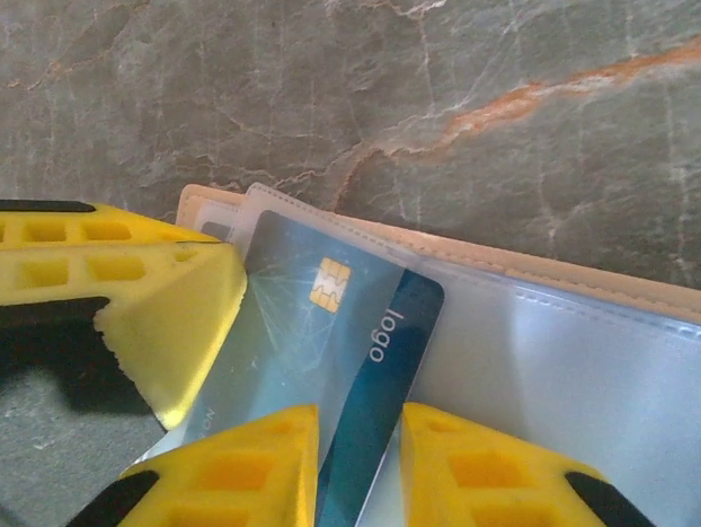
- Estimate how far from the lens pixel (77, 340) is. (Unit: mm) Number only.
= 75
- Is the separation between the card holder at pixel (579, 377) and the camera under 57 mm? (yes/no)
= no
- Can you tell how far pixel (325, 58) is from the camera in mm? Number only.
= 112
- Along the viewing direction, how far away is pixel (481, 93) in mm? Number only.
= 90
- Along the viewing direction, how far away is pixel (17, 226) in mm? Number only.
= 96
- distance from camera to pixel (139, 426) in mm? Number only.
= 91
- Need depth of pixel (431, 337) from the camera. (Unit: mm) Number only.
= 90
